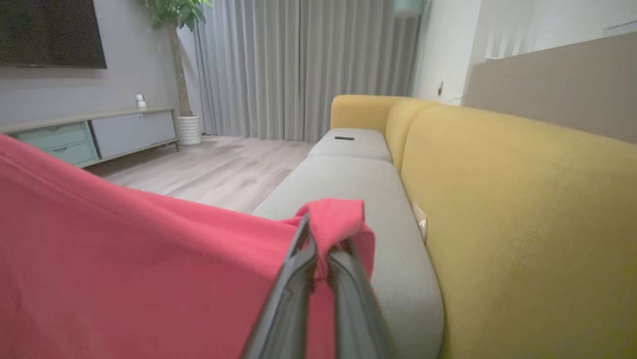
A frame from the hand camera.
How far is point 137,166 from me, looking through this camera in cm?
approximately 237cm
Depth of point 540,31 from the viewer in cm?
approximately 122cm
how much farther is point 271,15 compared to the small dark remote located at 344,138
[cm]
approximately 138cm
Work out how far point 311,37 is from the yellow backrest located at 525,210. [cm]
approximately 350cm
